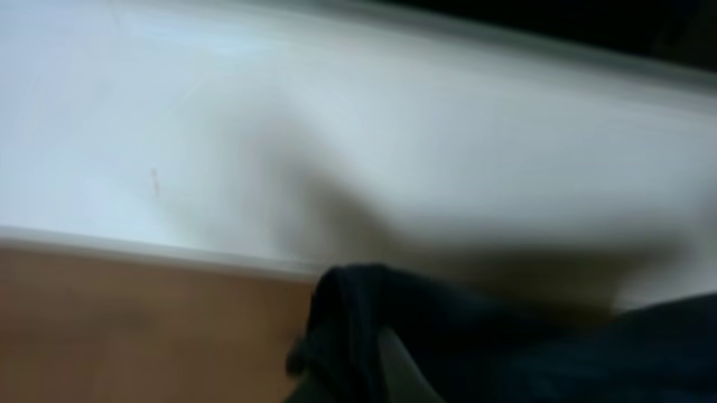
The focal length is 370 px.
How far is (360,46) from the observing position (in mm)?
294

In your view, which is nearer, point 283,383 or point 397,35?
point 397,35

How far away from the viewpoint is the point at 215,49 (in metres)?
0.297

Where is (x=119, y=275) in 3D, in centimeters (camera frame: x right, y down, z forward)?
(-34.1, 10.4, 50.8)

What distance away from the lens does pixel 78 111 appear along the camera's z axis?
1.130 feet

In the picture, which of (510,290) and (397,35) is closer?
(397,35)

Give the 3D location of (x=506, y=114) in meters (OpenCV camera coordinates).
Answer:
(0.135, -0.081, 0.337)

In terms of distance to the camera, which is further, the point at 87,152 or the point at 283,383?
the point at 283,383

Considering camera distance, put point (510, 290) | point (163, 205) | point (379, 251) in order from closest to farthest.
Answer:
1. point (163, 205)
2. point (379, 251)
3. point (510, 290)

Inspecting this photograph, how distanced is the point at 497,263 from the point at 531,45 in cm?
30.6

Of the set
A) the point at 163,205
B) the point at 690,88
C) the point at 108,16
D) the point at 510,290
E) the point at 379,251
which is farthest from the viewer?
the point at 510,290

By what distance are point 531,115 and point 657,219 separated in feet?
0.819

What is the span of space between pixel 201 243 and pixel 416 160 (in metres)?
0.321

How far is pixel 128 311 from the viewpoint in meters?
0.481

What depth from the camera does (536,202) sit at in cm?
42.2

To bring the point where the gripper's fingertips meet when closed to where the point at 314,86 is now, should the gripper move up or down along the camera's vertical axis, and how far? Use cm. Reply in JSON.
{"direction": "up", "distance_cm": 13.5}

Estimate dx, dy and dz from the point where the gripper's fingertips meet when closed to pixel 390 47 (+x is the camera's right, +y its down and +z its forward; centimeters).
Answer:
(2.4, -16.0, 20.0)

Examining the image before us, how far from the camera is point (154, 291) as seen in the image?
0.504m

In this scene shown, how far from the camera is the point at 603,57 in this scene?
0.341m

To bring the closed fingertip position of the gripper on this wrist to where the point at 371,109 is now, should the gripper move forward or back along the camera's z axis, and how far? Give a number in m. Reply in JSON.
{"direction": "forward", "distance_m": 0.240}

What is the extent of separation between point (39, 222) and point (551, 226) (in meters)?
0.668

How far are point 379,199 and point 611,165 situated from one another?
249mm

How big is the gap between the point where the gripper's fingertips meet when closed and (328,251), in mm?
416

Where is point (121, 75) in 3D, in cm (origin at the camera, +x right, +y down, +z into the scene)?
(-21.0, -11.1, 31.5)

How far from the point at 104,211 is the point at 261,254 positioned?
20.3 cm

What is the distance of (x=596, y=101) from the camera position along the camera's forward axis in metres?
0.328

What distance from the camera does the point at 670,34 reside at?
350 mm
